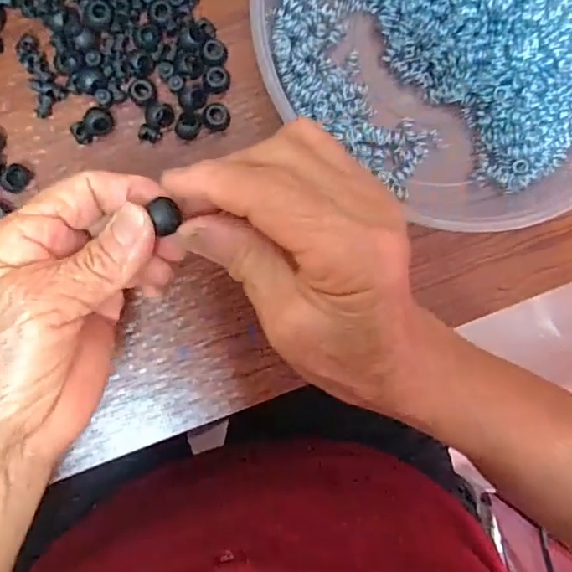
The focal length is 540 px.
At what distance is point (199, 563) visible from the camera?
293mm

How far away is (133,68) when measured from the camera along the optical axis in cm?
29.0

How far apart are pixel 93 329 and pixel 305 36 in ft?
0.650

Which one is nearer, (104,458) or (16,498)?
(16,498)

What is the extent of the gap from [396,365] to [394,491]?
0.157m

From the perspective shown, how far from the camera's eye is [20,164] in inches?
11.20

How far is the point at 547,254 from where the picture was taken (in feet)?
1.086

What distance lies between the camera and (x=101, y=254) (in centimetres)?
20.2

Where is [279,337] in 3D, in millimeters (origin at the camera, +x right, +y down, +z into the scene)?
(-3, 18, 197)

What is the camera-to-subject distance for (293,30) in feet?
0.970

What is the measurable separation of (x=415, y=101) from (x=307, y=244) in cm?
18.2

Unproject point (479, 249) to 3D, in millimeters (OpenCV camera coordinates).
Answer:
(111, -23, 320)

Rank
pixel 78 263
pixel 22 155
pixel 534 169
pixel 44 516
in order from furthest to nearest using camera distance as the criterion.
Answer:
pixel 44 516 → pixel 534 169 → pixel 22 155 → pixel 78 263

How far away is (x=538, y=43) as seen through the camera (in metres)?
0.289

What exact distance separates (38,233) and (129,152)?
4.38 inches

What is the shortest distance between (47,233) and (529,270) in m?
0.269

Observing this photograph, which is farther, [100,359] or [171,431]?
[171,431]

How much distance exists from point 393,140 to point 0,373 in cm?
23.0

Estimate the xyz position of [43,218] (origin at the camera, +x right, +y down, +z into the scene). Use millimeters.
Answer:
(-95, -27, 204)

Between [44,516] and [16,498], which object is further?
[44,516]

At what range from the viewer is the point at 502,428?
24.1 centimetres

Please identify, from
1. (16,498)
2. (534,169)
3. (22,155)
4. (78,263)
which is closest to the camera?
(78,263)

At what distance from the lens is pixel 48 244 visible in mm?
207
